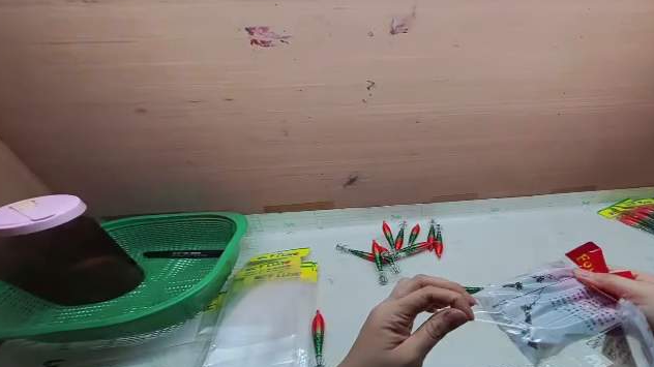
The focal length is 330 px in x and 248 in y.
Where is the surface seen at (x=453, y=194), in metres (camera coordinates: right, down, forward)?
(0.244, 0.027, 0.589)

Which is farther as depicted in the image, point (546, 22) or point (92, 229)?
point (92, 229)

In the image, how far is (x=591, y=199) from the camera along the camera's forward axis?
1.887 ft

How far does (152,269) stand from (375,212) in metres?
0.395

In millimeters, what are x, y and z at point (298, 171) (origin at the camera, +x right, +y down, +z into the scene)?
(-40, -26, 590)

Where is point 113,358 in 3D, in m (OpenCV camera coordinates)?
(-0.247, 0.287, 0.482)

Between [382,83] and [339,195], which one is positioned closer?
[382,83]

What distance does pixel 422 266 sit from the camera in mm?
493

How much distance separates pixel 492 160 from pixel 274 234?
17.58 inches

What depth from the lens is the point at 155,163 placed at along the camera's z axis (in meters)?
0.631

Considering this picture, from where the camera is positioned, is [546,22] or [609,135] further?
[609,135]

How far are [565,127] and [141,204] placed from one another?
0.770 metres

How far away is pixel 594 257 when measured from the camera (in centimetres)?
24.4

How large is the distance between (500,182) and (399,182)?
19.6cm

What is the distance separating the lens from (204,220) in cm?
64.3

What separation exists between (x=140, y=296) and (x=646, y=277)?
659 millimetres

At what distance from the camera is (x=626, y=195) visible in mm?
559

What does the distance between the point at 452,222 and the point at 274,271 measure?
0.332 metres

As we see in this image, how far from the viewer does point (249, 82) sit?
1.644 ft

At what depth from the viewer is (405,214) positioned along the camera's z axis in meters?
0.641

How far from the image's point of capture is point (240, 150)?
581 mm
